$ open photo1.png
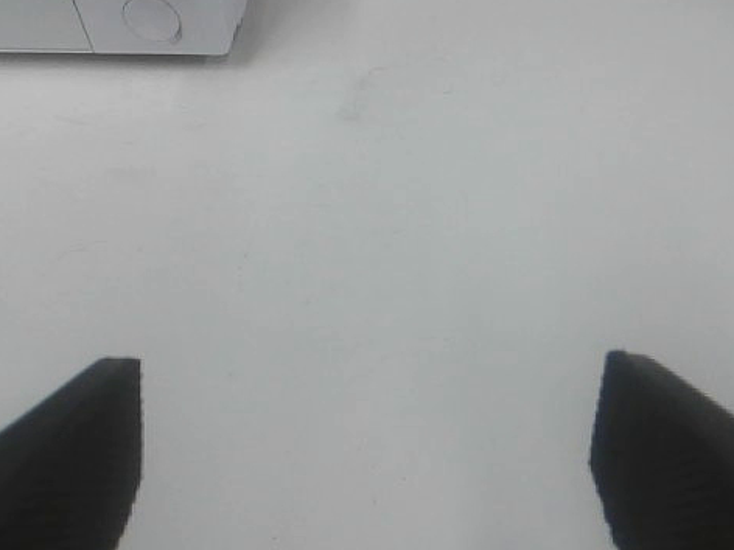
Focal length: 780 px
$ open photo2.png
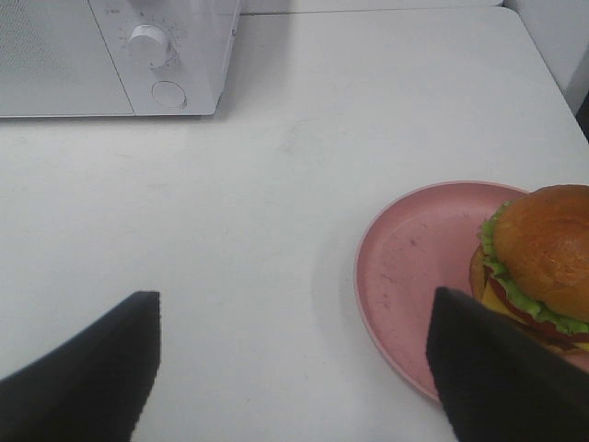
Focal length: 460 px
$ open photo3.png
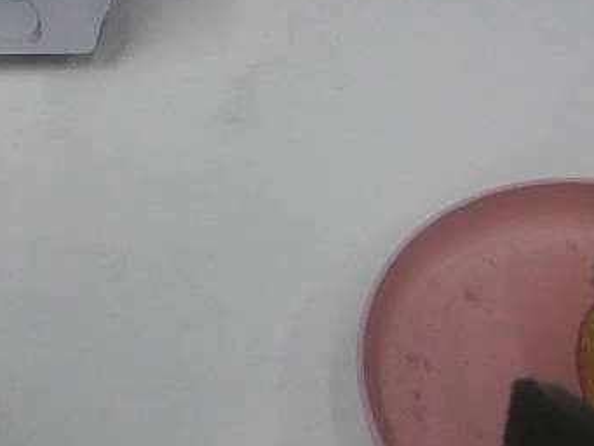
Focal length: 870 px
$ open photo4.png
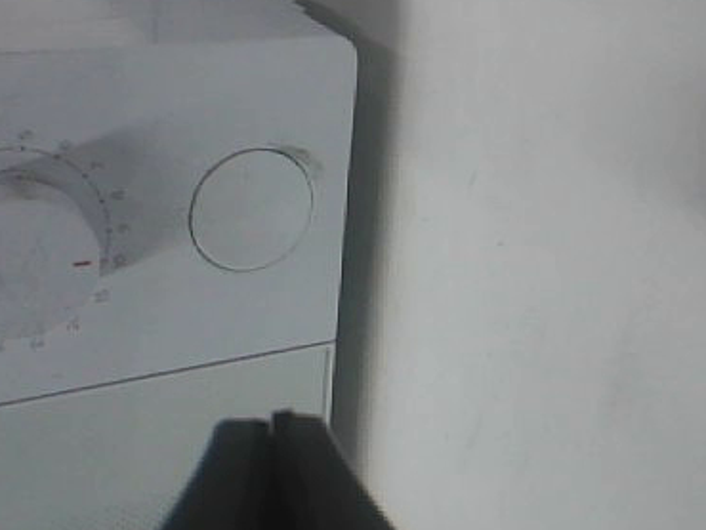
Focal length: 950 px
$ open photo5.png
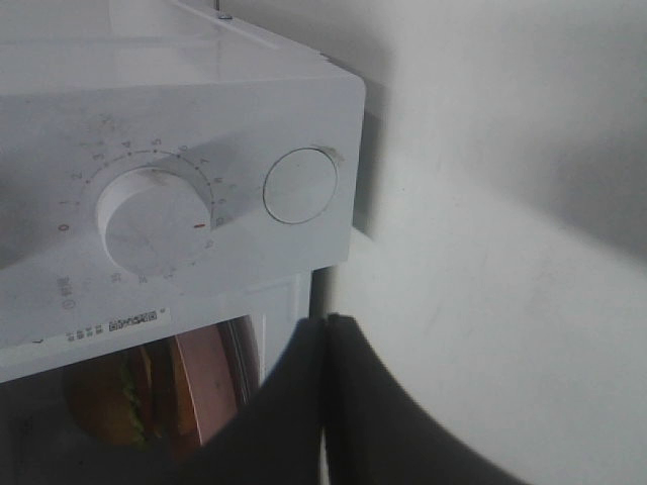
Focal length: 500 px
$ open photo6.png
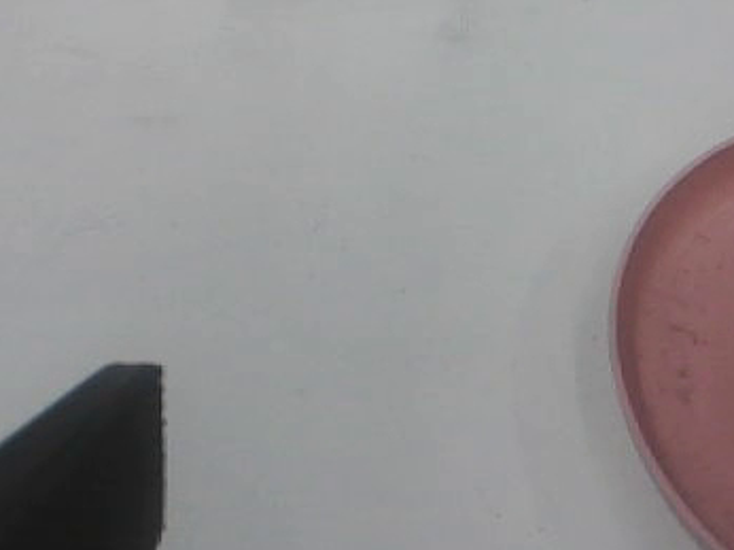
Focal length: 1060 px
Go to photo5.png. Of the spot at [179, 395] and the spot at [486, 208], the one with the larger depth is the spot at [179, 395].
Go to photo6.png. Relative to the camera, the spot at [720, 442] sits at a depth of 35.3 centimetres.
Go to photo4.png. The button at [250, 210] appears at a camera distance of 25.2 centimetres.
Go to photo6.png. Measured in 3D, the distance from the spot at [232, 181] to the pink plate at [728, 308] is 21.2 centimetres.
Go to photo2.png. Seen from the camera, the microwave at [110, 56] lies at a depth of 46.9 centimetres.
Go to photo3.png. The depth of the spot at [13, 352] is 40.1 centimetres.
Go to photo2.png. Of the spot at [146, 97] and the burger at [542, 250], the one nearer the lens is the burger at [542, 250].
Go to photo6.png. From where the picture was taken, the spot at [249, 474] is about 38.2 centimetres away.
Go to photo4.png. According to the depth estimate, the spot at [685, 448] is 18.5 centimetres from the camera.
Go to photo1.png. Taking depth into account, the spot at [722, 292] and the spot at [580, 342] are 8.3 centimetres apart.
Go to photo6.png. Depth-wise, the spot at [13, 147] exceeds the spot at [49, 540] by 39.1 centimetres.
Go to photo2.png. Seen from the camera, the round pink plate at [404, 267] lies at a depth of 38.7 centimetres.
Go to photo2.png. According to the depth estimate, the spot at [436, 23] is 64.8 centimetres from the camera.
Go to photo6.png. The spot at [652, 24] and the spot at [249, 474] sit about 27.1 centimetres from each other.
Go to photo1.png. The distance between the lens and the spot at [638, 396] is 10.6 centimetres.
